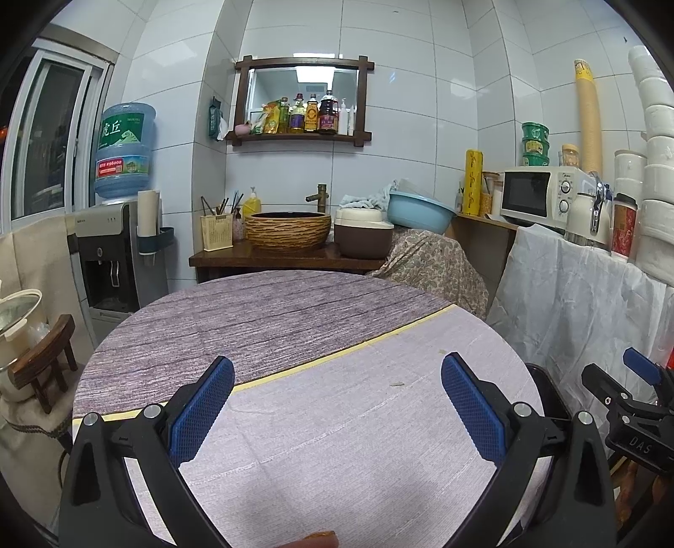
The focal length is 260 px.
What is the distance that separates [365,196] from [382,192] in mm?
282

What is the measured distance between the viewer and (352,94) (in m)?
1.146

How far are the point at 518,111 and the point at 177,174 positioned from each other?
1.635 m

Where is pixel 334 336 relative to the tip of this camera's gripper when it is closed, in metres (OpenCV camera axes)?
(-0.006, 0.058, 0.316)

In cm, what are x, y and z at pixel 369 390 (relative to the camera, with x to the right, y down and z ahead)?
(4.1, 14.1, 32.0)

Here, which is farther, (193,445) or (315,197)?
(315,197)

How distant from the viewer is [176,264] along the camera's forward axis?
97.7 cm

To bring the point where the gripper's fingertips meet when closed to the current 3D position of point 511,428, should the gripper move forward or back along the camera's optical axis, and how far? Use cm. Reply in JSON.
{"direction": "back", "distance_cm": 7.3}

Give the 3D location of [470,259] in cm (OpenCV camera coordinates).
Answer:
(79.8, -14.3, 141.9)

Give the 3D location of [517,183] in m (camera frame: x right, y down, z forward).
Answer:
(0.793, -0.439, 0.887)

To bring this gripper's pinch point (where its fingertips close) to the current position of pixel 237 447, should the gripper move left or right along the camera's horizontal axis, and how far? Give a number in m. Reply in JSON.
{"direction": "left", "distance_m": 0.103}

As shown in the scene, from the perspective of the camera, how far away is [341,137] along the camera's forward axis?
1160 mm

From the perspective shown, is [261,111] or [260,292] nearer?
[260,292]

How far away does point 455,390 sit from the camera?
0.307 feet

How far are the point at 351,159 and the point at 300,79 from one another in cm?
56.0

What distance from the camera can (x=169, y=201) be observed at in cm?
88.9

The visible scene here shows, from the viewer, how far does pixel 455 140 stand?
125.9 centimetres

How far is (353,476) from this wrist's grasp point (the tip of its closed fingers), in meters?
0.163

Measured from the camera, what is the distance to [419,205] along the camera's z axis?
1012mm

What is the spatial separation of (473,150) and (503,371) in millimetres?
1202

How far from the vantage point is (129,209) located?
25.91 inches

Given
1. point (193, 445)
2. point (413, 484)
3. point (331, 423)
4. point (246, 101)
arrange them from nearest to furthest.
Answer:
point (193, 445) < point (413, 484) < point (331, 423) < point (246, 101)

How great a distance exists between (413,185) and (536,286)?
0.662 meters

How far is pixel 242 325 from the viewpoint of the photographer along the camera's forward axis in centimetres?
45.3

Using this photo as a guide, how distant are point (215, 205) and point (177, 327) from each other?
36.95 inches

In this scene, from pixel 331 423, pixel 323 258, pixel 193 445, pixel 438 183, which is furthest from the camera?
pixel 438 183
